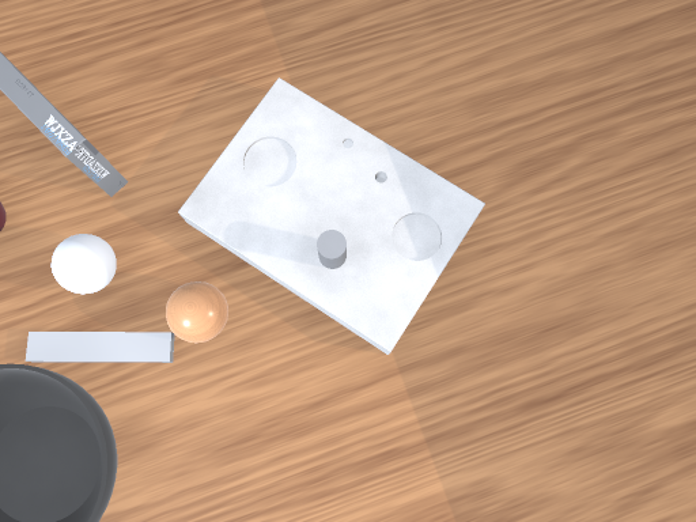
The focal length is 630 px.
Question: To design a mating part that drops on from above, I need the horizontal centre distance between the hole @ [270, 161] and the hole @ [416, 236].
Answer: Approx. 5 inches.

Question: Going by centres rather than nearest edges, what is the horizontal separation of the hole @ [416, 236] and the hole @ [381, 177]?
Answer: Approx. 2 inches.

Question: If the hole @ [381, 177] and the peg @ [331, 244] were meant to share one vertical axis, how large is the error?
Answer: Approx. 3 inches.

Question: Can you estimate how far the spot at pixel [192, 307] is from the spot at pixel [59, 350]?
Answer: Approx. 4 inches.

